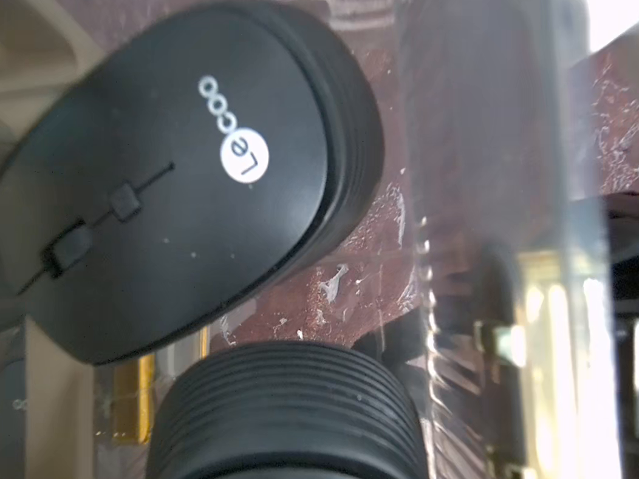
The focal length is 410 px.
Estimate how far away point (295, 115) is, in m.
0.080
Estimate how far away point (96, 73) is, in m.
0.088
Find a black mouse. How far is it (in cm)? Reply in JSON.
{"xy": [196, 171], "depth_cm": 8.4}
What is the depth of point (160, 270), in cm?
9.1
